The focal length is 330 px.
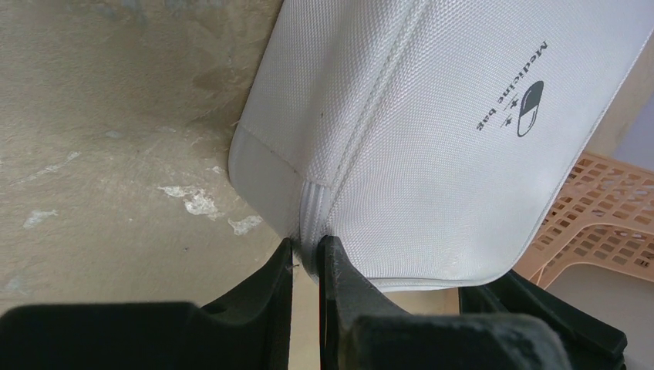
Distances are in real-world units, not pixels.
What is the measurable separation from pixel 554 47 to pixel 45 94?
0.246 meters

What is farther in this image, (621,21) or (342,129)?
(621,21)

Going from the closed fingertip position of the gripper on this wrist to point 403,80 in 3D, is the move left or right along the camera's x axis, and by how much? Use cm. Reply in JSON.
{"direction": "right", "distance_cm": 3.6}

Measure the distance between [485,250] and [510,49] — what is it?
0.445 ft

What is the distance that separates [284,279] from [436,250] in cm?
12.8

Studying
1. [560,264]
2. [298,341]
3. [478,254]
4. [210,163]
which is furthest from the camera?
[560,264]

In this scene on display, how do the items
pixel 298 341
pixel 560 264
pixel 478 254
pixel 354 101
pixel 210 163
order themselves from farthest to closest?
pixel 560 264, pixel 298 341, pixel 478 254, pixel 210 163, pixel 354 101

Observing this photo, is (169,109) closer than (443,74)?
No

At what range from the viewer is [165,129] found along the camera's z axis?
0.551ft

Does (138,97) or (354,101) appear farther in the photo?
(138,97)

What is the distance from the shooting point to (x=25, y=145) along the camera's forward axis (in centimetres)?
13.9

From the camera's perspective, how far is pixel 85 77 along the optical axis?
14.0cm

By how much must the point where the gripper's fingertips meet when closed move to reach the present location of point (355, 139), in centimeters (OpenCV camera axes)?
(1.7, -4.4, -1.8)

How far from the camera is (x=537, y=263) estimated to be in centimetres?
39.4

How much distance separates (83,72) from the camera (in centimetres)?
13.9

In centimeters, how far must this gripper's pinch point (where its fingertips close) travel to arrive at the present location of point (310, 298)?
17.1

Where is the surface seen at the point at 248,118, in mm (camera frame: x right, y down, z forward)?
(-44, -37, 175)

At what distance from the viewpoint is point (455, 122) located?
15.9 cm

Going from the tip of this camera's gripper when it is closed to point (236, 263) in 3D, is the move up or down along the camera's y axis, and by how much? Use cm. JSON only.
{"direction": "down", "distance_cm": 2.8}

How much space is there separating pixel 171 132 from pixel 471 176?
164mm

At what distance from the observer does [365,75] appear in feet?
0.402

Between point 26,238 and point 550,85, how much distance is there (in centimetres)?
28.6

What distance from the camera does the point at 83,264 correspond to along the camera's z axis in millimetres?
173

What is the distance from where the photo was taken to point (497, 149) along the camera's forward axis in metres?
0.190

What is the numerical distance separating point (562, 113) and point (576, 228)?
0.289 meters

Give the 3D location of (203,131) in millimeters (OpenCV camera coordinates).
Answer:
(-70, -31, 180)

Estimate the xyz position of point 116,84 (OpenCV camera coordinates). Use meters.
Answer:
(-0.097, -0.047, 0.148)
